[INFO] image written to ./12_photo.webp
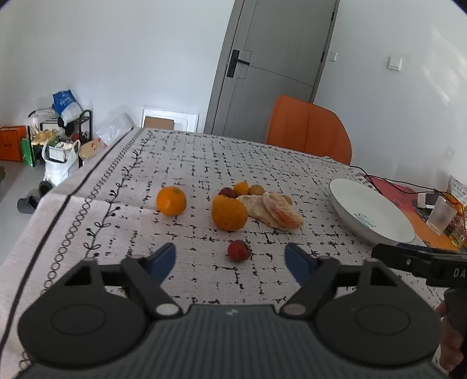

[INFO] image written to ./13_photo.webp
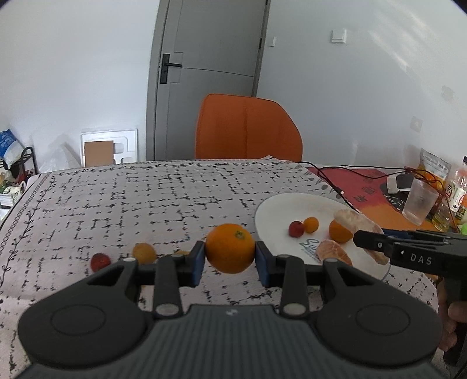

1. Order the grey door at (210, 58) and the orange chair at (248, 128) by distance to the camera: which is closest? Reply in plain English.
The orange chair, it seems.
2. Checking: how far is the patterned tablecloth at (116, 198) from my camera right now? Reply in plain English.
332 millimeters, roughly.
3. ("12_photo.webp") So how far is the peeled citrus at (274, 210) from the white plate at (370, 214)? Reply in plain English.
Close to 261 millimeters.
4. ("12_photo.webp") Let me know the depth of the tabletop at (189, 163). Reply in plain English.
It's about 398 millimeters away.
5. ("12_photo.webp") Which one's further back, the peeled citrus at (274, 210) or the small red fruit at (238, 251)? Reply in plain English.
Farther: the peeled citrus
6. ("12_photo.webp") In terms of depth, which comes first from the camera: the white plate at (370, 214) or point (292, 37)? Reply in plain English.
The closer one is the white plate at (370, 214).
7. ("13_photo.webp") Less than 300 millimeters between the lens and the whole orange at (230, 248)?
Yes
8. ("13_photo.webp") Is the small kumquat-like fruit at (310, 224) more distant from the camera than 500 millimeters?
No
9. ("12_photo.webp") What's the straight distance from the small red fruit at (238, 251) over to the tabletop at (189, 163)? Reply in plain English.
About 230 millimeters.
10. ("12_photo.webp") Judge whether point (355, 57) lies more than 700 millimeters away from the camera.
Yes
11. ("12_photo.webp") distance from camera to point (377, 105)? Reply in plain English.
That's 1025 millimeters.
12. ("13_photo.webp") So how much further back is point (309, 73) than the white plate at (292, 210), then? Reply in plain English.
About 777 millimeters.
